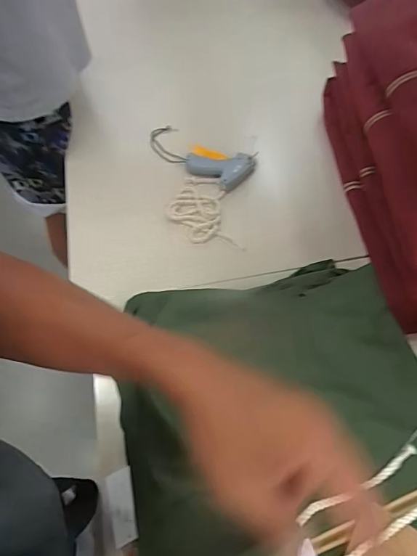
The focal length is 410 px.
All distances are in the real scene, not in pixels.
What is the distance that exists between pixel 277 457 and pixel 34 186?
0.789 meters

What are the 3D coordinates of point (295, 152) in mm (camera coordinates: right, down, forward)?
(319, -461, 1502)

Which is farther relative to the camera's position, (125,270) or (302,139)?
(302,139)

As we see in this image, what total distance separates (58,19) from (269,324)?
582mm

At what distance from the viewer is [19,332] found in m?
0.321

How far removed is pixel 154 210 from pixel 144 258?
0.086 m

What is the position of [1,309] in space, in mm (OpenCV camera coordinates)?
(-163, 25, 321)

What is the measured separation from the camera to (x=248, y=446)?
0.233m

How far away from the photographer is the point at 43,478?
38.6 centimetres

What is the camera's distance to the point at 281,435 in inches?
9.25

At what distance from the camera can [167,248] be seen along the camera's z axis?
0.712 metres

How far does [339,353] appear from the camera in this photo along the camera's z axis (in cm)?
48.2

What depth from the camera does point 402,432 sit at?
45.4 cm

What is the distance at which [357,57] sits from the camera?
73.5 cm

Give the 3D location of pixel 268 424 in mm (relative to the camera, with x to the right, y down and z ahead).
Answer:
(35, 85, 238)

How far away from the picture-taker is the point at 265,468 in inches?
9.10

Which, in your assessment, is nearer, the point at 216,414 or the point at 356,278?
the point at 216,414

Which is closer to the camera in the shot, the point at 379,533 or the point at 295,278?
the point at 379,533

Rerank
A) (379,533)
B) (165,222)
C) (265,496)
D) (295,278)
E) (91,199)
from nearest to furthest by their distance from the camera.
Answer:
(265,496)
(379,533)
(295,278)
(165,222)
(91,199)

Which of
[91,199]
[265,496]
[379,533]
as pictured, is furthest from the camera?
[91,199]

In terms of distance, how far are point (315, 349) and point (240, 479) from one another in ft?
0.897

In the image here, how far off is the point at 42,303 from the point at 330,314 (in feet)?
1.107

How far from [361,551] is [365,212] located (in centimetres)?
51.3
